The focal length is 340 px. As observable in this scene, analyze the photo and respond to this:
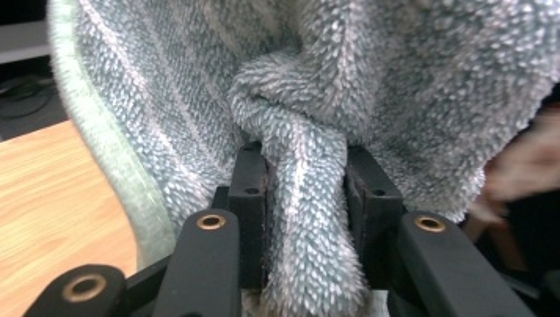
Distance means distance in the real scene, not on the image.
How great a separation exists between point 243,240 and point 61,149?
36.3 centimetres

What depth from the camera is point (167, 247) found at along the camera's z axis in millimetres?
89

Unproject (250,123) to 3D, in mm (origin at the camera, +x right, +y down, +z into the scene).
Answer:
(-8, -10, 94)

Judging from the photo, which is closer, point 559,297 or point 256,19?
point 559,297

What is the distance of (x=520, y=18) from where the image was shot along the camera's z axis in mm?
70

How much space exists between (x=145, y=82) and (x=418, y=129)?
0.245 ft

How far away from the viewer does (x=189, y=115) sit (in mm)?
100

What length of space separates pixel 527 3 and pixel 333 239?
64 millimetres

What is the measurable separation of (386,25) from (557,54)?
0.03 m

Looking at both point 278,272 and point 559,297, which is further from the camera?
point 278,272

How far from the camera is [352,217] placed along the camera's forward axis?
0.276 ft

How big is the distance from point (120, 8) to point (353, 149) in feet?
0.24

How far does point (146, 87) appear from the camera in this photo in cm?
9.4

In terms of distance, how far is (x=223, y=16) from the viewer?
0.09m

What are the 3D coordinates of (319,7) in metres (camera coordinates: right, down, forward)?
(0.009, -0.035, 0.077)

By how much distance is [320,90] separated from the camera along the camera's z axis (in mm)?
85

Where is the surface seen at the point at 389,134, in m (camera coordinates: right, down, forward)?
(0.030, -0.007, 0.095)

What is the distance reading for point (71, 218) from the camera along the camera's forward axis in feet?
0.94

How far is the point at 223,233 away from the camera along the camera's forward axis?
0.07 metres

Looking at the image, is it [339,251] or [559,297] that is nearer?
[559,297]
